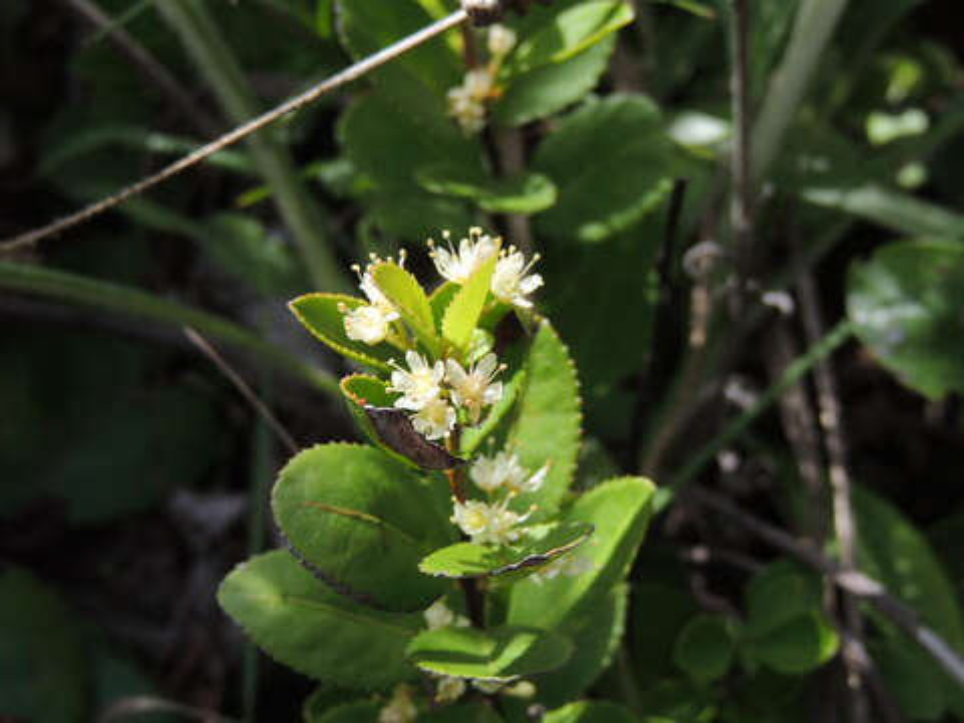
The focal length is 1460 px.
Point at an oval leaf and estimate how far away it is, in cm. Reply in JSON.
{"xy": [318, 625], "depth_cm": 19.3}
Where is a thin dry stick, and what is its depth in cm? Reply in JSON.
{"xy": [242, 388], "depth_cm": 20.6}
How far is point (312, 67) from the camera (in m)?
0.287
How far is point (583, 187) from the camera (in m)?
0.243
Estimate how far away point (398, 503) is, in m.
0.186
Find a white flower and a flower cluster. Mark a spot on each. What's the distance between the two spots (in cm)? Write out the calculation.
White flower: at (489, 521), depth ≈ 18.2 cm
Flower cluster: at (444, 390), depth ≈ 17.4 cm
Gap in the image plane ≈ 1.7 cm
Depth gap = 18.2 - 17.4 = 0.8 cm
Straight-line distance = sqrt(gap in the image plane^2 + depth gap^2) = sqrt(1.7^2 + 0.8^2) = 1.9 cm
